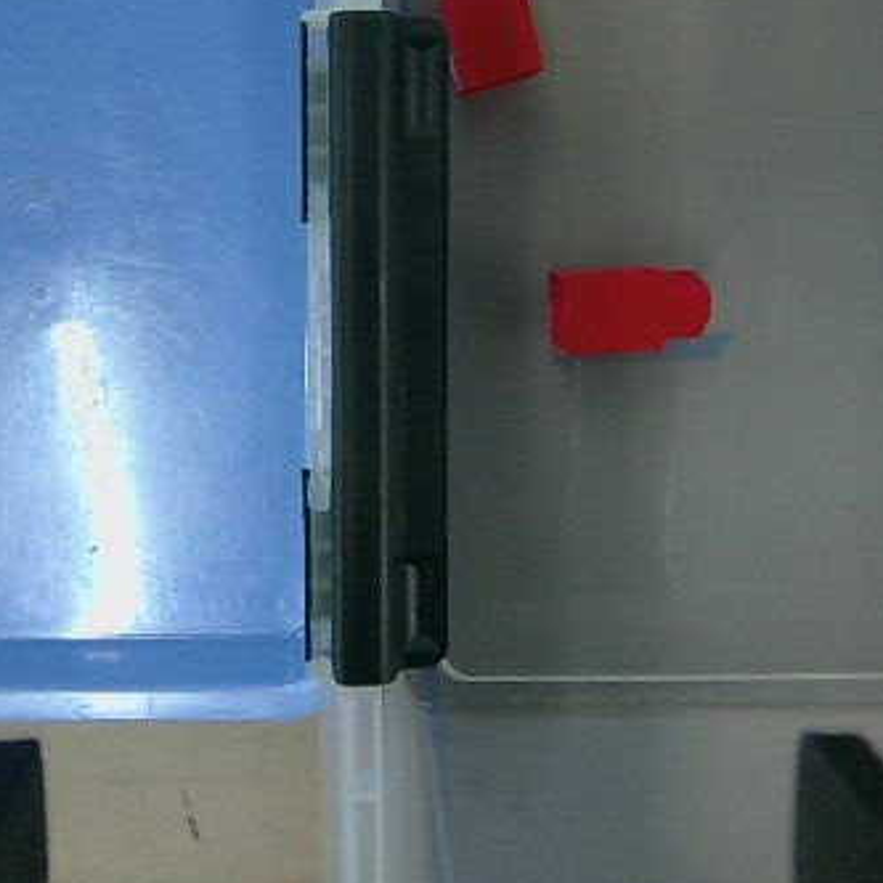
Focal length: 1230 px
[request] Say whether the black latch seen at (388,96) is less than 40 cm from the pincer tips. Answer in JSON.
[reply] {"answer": true}
